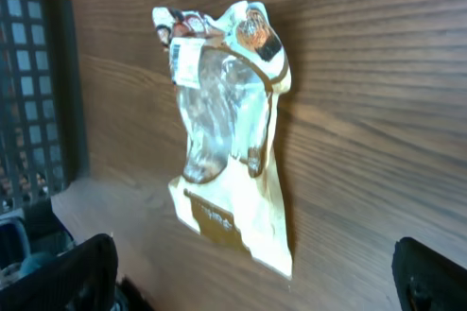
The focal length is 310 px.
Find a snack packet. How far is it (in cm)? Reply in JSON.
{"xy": [230, 68], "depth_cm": 22.1}
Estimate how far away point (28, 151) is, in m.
0.450
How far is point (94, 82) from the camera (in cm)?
46.0
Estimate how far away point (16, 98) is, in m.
0.425
